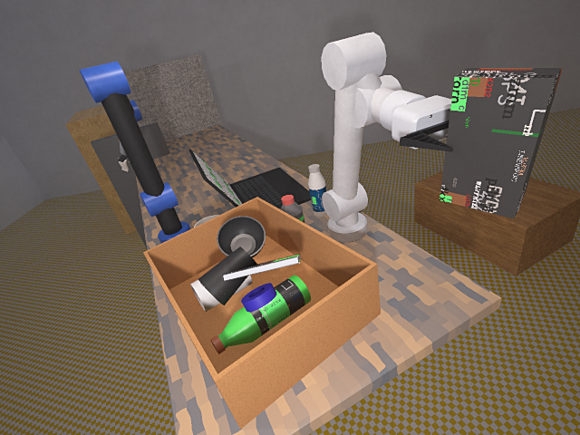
**Is it the box @ (496, 136) or the bowl @ (241, 236) that's closer to the camera?
Options: the box | the bowl**
the box

**Is it the spot at pixel (565, 177) or the cup @ (223, 267) that's closer to the camera?
Options: the cup @ (223, 267) | the spot at pixel (565, 177)**
the cup @ (223, 267)

**Is it the spot at pixel (402, 103) or the bottle @ (265, 317) that's closer to the camera?
Options: the bottle @ (265, 317) | the spot at pixel (402, 103)**
the spot at pixel (402, 103)

**Looking at this photo, what's the depth of the spot at pixel (323, 244)?
Options: 130.6 centimetres | 63.5 centimetres | 91.1 centimetres**
63.5 centimetres

**More than 36 centimetres between the camera and the spot at pixel (95, 100)?
Options: No | Yes**
Yes

**What's the distance to the spot at pixel (328, 253) from the camera position?
Options: 63.6 centimetres | 136.3 centimetres**
63.6 centimetres

**Depth estimate for the spot at pixel (198, 327), please.
Options: 91.2 centimetres | 64.5 centimetres**
64.5 centimetres

**distance from camera to the spot at pixel (198, 311)?
Options: 113.5 centimetres | 68.4 centimetres | 41.2 centimetres**
68.4 centimetres

